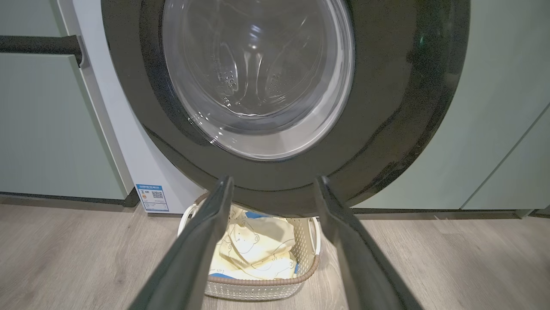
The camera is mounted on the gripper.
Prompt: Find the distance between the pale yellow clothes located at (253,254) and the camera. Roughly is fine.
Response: Approx. 0.45 m

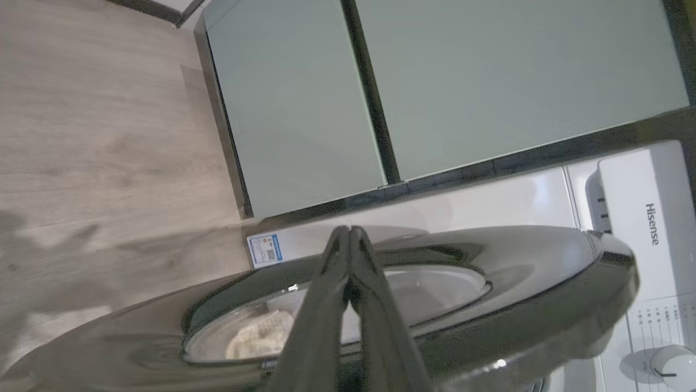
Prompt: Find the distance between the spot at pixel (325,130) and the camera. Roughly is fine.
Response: Approx. 0.54 m

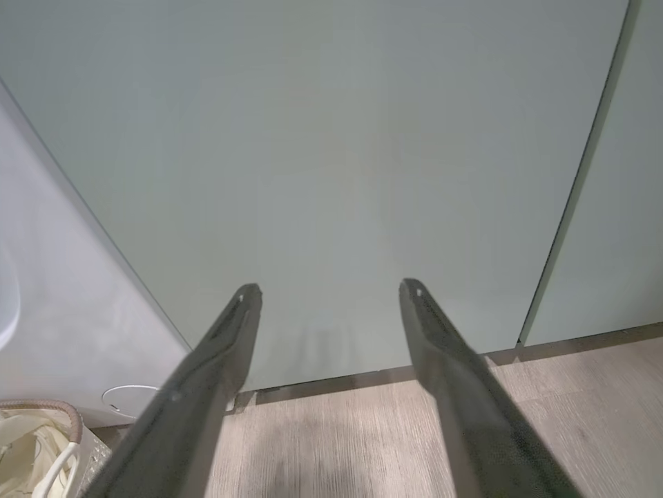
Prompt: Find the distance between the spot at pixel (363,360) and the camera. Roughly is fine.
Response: Approx. 0.45 m

